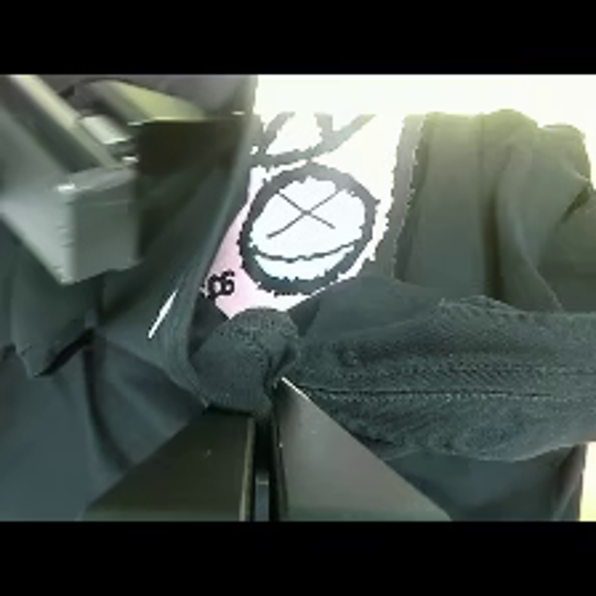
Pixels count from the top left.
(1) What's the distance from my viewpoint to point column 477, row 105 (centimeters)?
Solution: Somewhere near 30 cm.
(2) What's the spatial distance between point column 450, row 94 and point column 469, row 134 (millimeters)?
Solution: 22 mm
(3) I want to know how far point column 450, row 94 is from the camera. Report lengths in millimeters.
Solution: Estimated at 300 mm.
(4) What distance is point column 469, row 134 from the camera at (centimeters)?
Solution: Around 30 cm.
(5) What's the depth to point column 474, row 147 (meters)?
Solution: I'd say 0.30 m.
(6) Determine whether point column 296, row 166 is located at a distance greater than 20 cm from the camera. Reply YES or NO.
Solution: YES.
